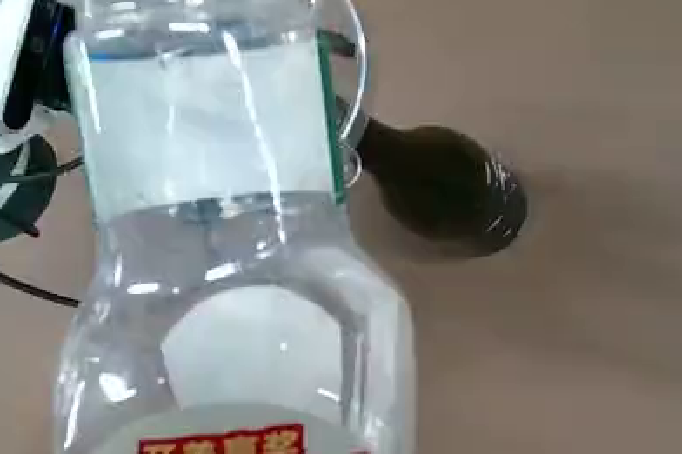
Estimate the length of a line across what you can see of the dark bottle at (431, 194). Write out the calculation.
True span ≈ 8.0 cm
Endpoints: (411, 229), (467, 137)
Apparent span = √((467 - 411)² + (229 - 137)²) = 108 px
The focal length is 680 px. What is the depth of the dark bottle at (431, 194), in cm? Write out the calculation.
Distance = focal length × true span / apparent span = 680 × 8.0 / 108 = 50.4 cm
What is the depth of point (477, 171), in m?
0.504
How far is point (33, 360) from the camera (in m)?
0.918
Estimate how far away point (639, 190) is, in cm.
56.0
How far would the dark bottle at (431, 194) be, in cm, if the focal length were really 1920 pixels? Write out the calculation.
Distance = focal length × true span / apparent span = 1920 × 8.0 / 108 = 142.2 cm
